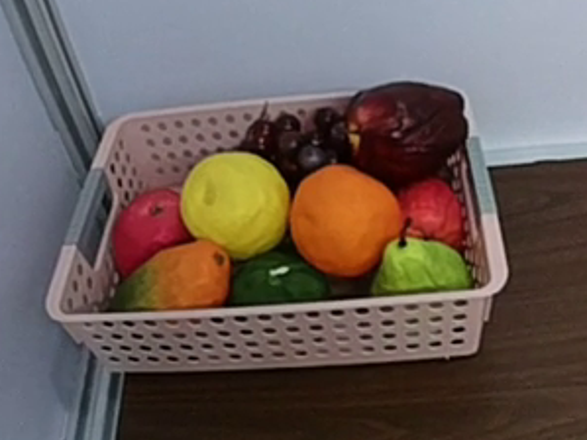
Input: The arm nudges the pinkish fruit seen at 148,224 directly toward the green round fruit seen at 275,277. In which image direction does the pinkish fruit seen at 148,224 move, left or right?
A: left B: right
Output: B
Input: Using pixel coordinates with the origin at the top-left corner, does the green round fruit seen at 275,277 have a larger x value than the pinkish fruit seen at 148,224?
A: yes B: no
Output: A
